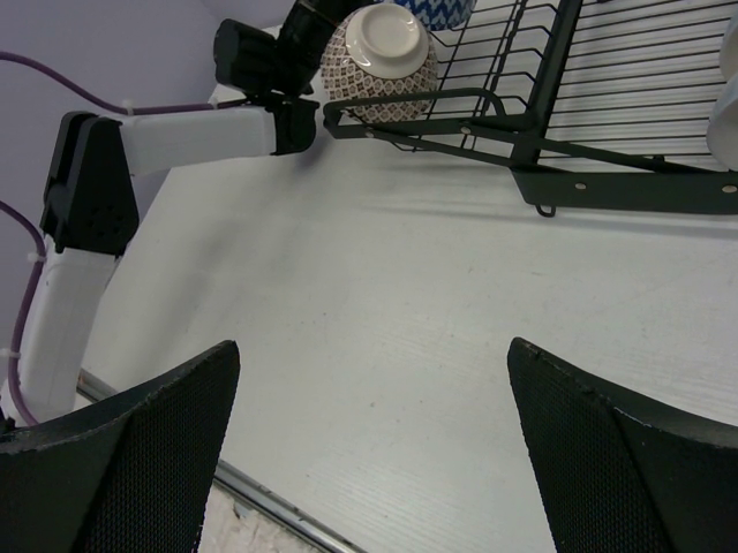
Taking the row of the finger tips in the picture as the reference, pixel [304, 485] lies below it.
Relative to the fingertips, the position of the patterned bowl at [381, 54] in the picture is higher.
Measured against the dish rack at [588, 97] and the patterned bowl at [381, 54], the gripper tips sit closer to the patterned bowl.
